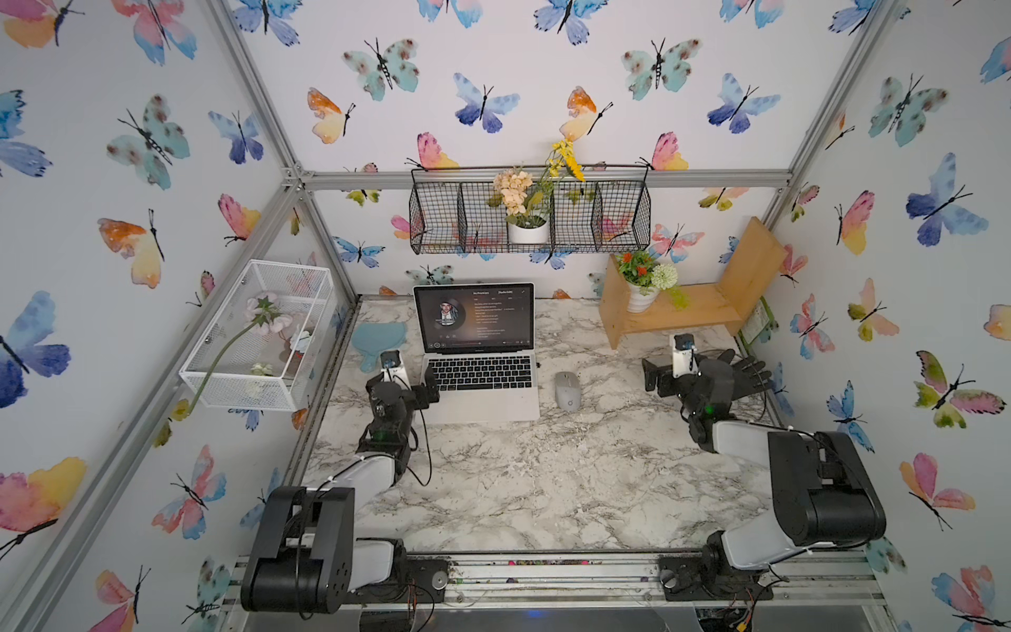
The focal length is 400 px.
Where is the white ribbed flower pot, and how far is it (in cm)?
(640, 299), 102.0 cm
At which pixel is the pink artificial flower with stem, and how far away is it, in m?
(262, 312), 0.730 m
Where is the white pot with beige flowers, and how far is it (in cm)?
(526, 217), 90.8 cm
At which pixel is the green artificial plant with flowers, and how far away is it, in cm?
(638, 269), 97.4 cm
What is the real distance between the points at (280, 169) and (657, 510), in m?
1.132
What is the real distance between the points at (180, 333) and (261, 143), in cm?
46.8
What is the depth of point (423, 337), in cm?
106.1
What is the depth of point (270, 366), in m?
0.689
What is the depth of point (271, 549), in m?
0.433
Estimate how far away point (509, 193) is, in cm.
82.9
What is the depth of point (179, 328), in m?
0.648
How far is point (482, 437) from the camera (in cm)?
94.3
